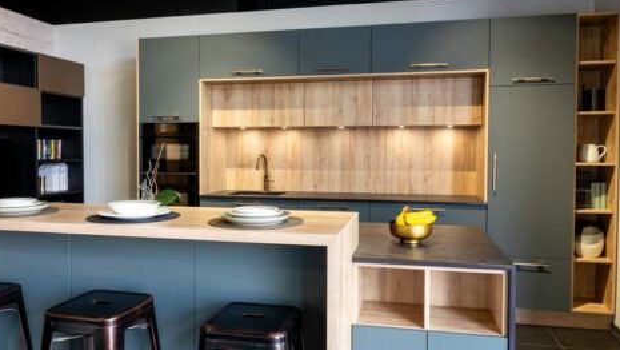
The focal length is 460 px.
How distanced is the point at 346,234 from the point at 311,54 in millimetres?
2602

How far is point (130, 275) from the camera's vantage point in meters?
2.09

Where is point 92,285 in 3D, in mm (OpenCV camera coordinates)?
(-1003, 505, 2121)

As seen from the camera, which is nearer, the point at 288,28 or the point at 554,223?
the point at 554,223

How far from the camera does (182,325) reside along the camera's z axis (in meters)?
2.05

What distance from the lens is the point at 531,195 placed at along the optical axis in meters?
3.64

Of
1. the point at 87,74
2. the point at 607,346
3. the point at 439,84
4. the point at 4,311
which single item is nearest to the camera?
the point at 4,311

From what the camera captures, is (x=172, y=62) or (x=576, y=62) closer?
(x=576, y=62)

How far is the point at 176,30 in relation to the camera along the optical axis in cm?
477

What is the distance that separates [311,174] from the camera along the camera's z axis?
4.49 meters

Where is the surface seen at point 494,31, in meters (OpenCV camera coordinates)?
(1.46, -1.14, 3.66)

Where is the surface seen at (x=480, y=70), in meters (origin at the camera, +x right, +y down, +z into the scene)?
(1.37, -0.84, 3.69)

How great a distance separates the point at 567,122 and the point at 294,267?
2.74 metres

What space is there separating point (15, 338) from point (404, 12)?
385 cm

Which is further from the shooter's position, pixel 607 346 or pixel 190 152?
pixel 190 152

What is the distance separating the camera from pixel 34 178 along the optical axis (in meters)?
4.38

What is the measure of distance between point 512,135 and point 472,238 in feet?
5.80

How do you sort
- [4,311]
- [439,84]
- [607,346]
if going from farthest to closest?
1. [439,84]
2. [607,346]
3. [4,311]

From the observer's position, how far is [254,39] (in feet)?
13.4

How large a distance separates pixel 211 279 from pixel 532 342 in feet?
8.36

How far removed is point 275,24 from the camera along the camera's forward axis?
4.52 meters

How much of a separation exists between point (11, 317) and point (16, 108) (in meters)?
2.60

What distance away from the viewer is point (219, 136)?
4563mm
